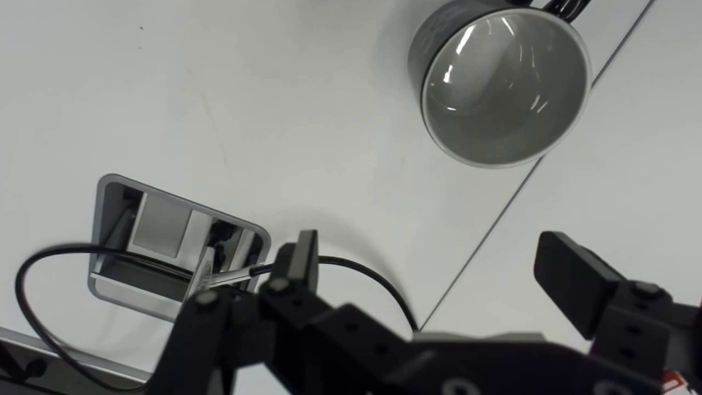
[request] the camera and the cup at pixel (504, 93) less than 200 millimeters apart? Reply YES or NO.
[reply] NO.
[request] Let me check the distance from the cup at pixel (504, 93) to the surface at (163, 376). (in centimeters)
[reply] 27.4 centimeters.
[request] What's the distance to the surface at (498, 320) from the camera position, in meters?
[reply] 0.407 meters.
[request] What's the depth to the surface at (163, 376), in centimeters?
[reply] 8.3 centimeters.
